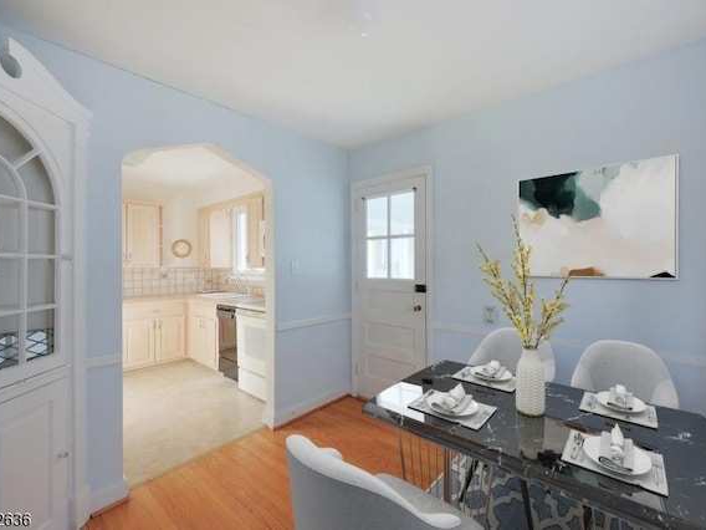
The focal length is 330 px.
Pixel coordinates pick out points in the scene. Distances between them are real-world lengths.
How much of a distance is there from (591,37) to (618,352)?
1628 millimetres

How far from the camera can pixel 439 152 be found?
2686mm

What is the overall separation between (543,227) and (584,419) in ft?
4.25

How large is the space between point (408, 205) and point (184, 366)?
3510mm

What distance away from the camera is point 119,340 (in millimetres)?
1946

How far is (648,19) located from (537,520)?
2540mm

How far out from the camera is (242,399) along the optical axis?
3274mm

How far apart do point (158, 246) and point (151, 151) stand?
3.06 m

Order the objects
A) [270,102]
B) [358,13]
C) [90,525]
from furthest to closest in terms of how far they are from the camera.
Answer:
1. [270,102]
2. [90,525]
3. [358,13]

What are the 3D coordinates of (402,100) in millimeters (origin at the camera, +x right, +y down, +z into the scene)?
(351, -1159, 2308)

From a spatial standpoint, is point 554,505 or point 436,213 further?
point 436,213

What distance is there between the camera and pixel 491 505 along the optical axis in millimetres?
1783

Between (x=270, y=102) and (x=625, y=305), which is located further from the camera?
(x=270, y=102)

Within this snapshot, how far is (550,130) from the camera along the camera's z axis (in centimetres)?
214

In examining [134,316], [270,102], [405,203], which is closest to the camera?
[270,102]

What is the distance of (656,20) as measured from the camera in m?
1.53

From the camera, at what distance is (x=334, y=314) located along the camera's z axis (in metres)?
3.22

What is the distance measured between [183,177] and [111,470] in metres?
3.61

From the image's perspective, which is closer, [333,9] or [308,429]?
[333,9]

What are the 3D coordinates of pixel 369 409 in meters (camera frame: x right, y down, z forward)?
(0.07, 0.61, 1.39)

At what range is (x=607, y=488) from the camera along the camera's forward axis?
0.88 meters

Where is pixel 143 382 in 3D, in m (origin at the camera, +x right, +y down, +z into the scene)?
(-2.30, 1.30, 3.70)

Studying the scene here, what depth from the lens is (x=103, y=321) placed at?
6.19ft
